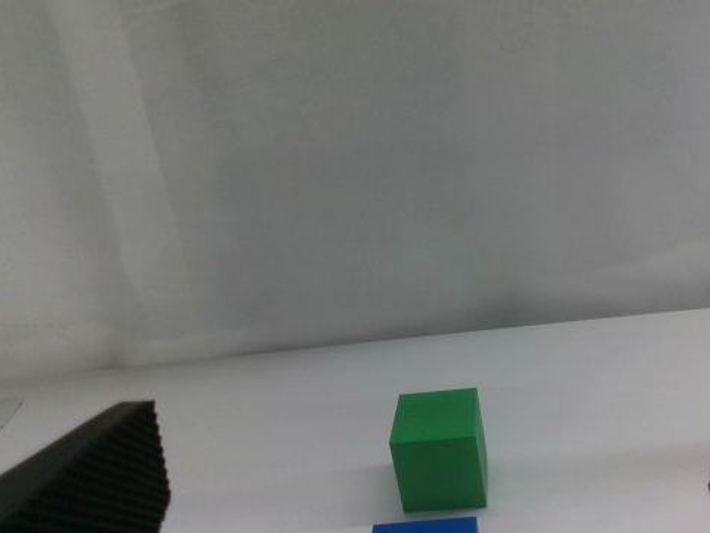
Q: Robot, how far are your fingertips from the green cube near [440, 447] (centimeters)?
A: 26.3 cm.
